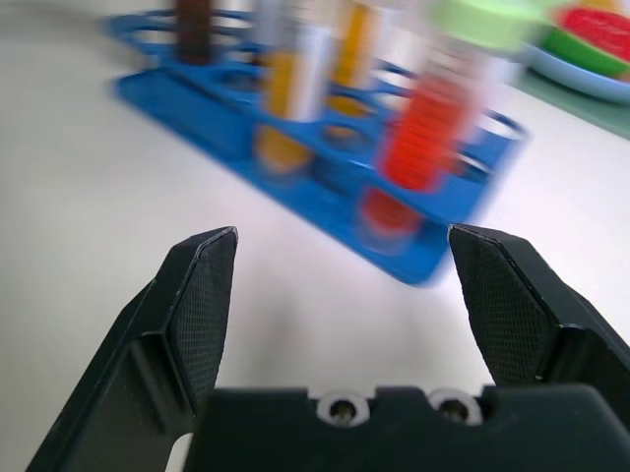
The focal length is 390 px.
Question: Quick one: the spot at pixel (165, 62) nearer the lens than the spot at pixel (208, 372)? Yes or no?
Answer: no

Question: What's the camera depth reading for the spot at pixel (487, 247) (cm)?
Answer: The depth is 8.2 cm.

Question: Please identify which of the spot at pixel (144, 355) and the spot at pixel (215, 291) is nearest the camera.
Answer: It looks like the spot at pixel (144, 355) is nearer.

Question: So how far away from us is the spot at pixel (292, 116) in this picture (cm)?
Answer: 18.6 cm or so.

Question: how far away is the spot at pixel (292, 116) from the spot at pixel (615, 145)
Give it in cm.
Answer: Close to 34.7 cm.

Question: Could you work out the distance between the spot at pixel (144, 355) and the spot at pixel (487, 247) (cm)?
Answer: Roughly 6.9 cm in a straight line.

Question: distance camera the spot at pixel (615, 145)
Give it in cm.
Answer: The spot at pixel (615, 145) sits about 36.6 cm away.

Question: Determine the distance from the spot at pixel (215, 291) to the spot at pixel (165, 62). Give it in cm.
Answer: It's about 17.4 cm.

